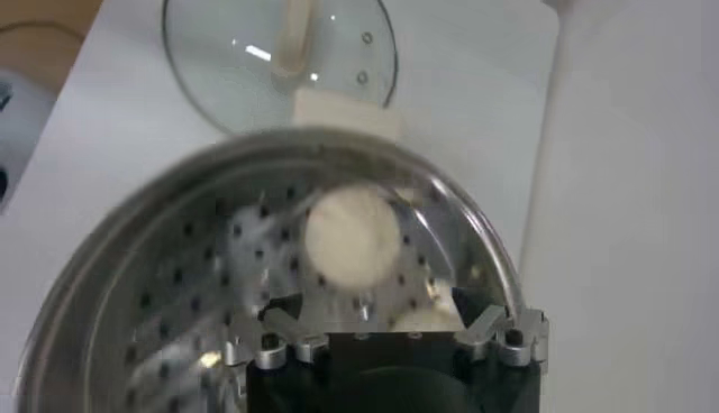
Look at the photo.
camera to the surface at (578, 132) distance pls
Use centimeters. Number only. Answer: 52.2
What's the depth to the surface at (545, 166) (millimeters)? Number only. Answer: 556
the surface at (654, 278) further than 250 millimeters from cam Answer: yes
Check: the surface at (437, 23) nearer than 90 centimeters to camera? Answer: yes
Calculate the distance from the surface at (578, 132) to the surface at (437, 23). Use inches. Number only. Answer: 10.0
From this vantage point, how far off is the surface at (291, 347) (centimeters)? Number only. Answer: 15.4
